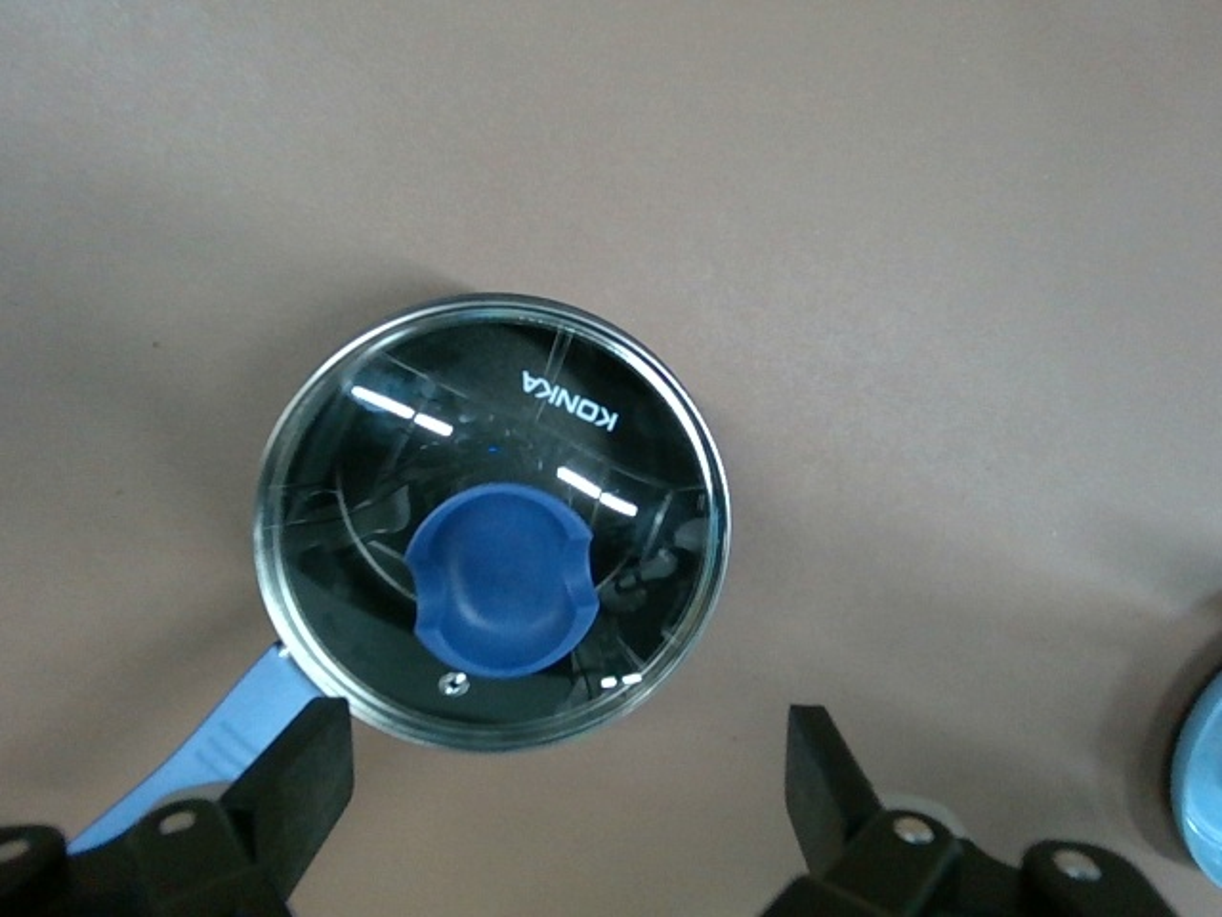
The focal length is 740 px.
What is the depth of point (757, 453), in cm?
37.0
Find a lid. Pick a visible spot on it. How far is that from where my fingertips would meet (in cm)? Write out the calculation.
Where the fingertips would meet: at (570, 746), depth ≈ 16.4 cm
Lid: at (493, 511), depth ≈ 22.1 cm
Ahead = object depth - fingertip depth = 22.1 - 16.4 = 5.7 cm
Right of the fingertips ≈ -2.6 cm
Down from the fingertips ≈ -4.9 cm
Straight-line distance = sqrt(ahead^2 + right^2 + down^2) = sqrt(5.7^2 + (-2.6)^2 + (-4.9)^2) = 8.0 cm
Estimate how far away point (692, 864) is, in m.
0.416
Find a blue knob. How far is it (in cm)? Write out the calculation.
Position in the image: (499, 558)
Edges: (491, 484), (512, 677)
Span in the image = sqrt((512 - 491)^2 + (677 - 484)^2) = 194 px
Real span ≈ 6.1 cm
Distance = focal length * real span / span in the image = 740 * 6.1 / 194 = 23.3 cm
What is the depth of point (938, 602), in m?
0.406
